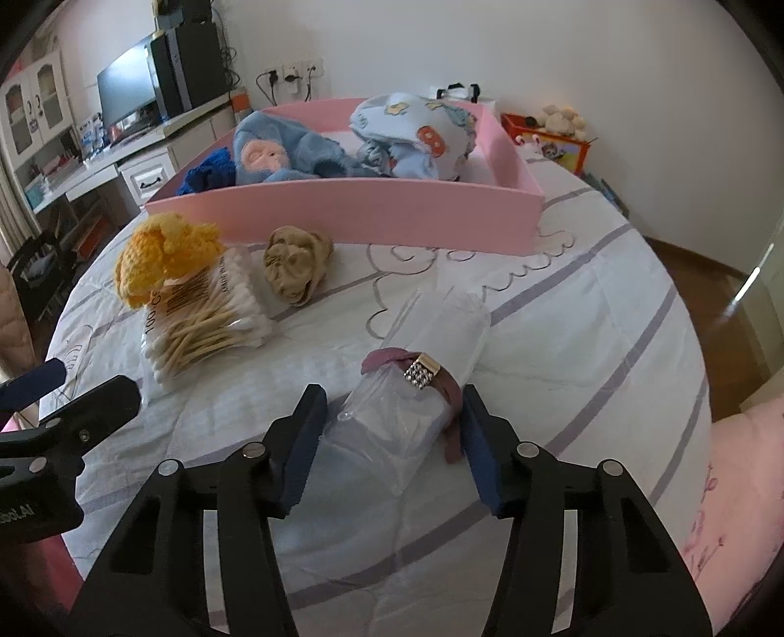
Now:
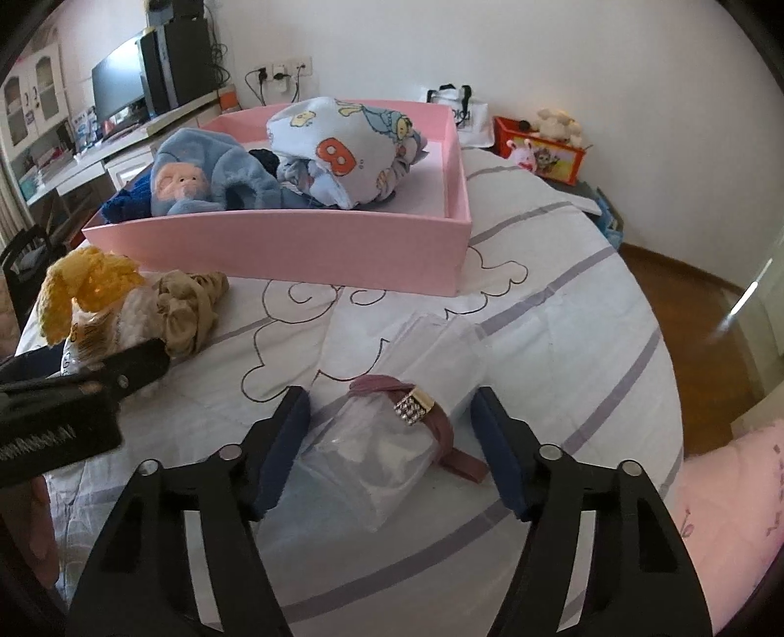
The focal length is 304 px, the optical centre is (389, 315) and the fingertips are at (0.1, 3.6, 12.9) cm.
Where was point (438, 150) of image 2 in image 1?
[479, 144]
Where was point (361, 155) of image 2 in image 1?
[448, 142]
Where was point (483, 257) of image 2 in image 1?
[540, 228]
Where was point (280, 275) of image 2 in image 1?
[379, 240]
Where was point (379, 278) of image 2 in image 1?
[467, 241]
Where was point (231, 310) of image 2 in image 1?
[340, 267]
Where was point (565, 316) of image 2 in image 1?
[608, 271]
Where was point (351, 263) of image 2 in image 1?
[446, 228]
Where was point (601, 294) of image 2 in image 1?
[630, 257]
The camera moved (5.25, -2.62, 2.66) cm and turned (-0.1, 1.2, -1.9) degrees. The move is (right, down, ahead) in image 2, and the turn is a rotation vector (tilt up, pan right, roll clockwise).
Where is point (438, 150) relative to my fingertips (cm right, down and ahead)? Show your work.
In image 1: (479, 144)
Lens distortion: too large to triangulate
Depth ≈ 27.8 cm
Right of the camera ≈ 5.0 cm
Down from the camera ≈ -17.1 cm
Offset = (right, down, depth) − fingertips = (5.0, -17.1, 27.8) − (0.1, 3.6, 12.9) = (4.9, -20.7, 14.9) cm
If I closed now, would that point be between the fingertips? no
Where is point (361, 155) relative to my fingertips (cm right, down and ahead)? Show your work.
In image 1: (448, 142)
Lens distortion: too large to triangulate
Depth ≈ 14.2 cm
Right of the camera ≈ -1.5 cm
Down from the camera ≈ -8.4 cm
Offset = (right, down, depth) − fingertips = (-1.5, -8.4, 14.2) − (0.1, 3.6, 12.9) = (-1.6, -12.0, 1.3) cm
If I closed now, would that point be between the fingertips? no
